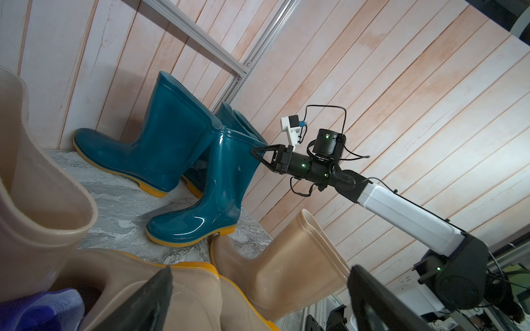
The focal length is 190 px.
[request] Along the approach direction, how far is the beige boot near 107,275 past the fingertips? Measure in millimeters. Reply in plain English.
[reply] 73 mm along the approach axis.
[request] Along the approach direction, how far is the dark teal rain boot near 181,128 past the fingertips? Measure in millimeters. Reply in plain English.
[reply] 353 mm along the approach axis.
[request] Please give the horizontal and the vertical move that line up the jaws with the beige boot near 107,275. Measure in millimeters. Reply in plain English.
[reply] Approximately 171 mm left and 105 mm down.
[request] Do you need to move left to be aligned with the dark teal rain boot near 181,128?
[reply] Yes.
